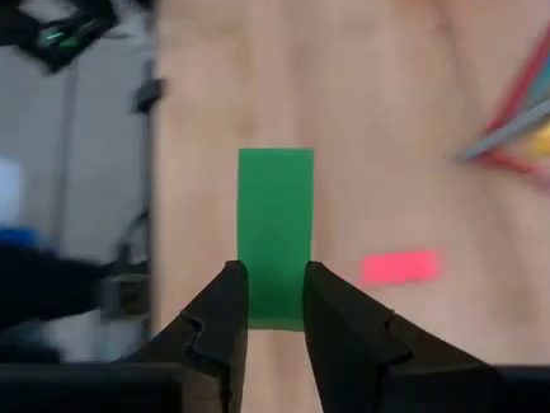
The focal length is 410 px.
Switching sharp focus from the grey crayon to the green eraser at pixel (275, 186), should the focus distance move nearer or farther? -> nearer
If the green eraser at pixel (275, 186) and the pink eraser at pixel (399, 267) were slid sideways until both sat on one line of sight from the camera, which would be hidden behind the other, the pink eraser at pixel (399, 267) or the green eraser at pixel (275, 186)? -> the pink eraser
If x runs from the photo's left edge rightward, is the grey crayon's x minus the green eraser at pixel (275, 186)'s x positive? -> yes
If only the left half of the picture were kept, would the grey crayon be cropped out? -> yes
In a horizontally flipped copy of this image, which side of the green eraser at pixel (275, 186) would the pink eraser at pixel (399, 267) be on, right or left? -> left
